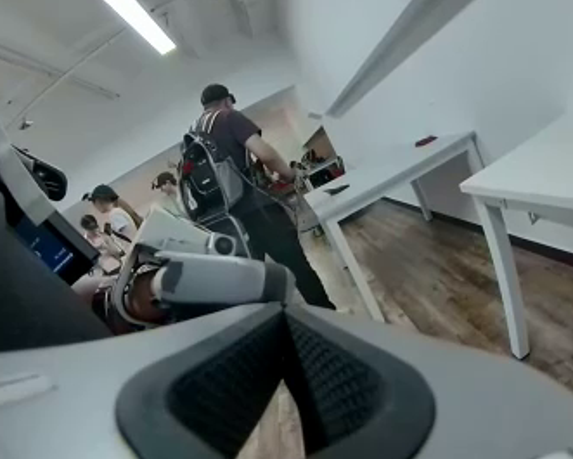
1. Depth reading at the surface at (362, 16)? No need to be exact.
I'd estimate 126cm.
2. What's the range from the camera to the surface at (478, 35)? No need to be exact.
Looks like 78cm.
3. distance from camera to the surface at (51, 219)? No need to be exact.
Estimated at 22cm.
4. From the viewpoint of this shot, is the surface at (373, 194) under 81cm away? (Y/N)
N
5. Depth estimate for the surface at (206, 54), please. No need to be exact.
326cm.
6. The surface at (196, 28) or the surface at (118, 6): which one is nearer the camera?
Closer: the surface at (118, 6)
